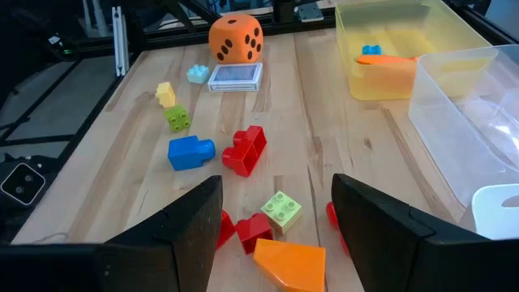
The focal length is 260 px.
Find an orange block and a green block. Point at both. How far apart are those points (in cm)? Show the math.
Orange block: pixel (289, 259), depth: about 22.9 cm
Green block: pixel (281, 207), depth: about 28.0 cm
Gap in the image plane: about 3.4 cm
Depth gap = 28.0 - 22.9 = 5.1 cm
Total distance = sqrt(gap in the image plane^2 + depth gap^2) = sqrt(3.4^2 + 5.1^2) = 6.1 cm
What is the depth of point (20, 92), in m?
2.762
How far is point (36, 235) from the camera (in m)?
0.316
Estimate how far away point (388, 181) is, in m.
0.308
